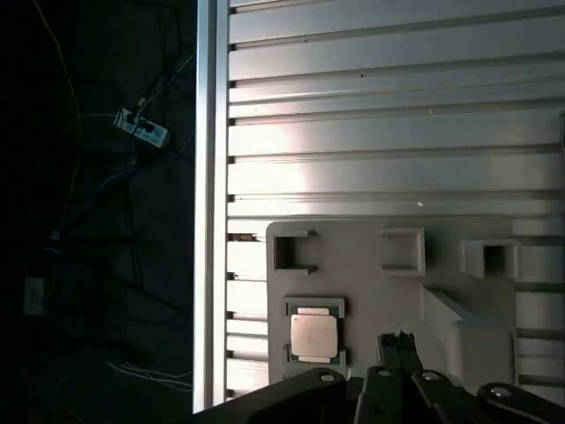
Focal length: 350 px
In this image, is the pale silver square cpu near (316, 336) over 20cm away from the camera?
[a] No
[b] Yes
[b]
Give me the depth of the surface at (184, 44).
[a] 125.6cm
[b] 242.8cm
[a]
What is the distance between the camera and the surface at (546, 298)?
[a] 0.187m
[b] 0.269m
[b]
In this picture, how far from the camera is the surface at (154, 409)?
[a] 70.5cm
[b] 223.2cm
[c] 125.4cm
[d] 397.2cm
[c]
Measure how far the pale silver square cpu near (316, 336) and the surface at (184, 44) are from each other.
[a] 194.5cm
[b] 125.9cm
[b]
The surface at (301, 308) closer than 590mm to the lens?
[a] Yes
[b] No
[a]
